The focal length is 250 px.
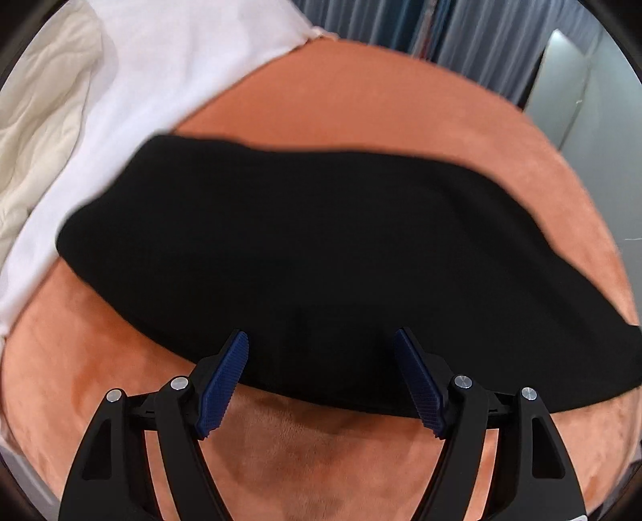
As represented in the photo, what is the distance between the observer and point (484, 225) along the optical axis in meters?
0.164

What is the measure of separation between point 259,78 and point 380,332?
1.493ft

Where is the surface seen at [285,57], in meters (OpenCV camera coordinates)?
(-0.089, -0.543, 0.458)

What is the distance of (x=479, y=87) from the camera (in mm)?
729

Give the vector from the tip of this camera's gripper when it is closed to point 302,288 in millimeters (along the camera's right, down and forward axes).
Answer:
(-9, -25, 0)

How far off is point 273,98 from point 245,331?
32.0cm

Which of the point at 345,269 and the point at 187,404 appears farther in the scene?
the point at 345,269

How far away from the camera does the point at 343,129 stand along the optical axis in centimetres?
25.1

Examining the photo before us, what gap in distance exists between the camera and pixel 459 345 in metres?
0.123

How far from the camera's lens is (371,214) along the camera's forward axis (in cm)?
15.9

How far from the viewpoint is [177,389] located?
6.3 centimetres

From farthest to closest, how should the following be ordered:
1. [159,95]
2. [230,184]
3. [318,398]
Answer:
1. [159,95]
2. [230,184]
3. [318,398]

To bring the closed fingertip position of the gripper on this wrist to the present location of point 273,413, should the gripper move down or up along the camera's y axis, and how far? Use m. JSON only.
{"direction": "down", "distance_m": 0.037}

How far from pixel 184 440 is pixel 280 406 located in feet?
0.234

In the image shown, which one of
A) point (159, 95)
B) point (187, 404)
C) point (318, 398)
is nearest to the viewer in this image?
point (187, 404)

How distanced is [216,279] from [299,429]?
3.59 inches

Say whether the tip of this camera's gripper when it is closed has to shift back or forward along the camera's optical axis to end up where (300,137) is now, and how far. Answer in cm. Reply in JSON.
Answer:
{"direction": "forward", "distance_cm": 10.2}

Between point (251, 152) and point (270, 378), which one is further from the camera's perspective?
point (251, 152)

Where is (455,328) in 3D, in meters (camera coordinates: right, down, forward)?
(0.079, 0.035, 0.127)

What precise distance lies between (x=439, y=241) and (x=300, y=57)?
0.630 meters

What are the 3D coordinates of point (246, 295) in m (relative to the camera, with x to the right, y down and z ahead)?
(-0.039, 0.014, 0.127)

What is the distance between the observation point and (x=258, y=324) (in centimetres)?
12.1

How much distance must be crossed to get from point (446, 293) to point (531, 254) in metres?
0.107

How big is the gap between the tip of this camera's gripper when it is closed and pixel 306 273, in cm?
3.4

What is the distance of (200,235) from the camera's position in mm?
141

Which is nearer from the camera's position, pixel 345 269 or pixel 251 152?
pixel 345 269

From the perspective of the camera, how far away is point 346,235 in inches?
5.90
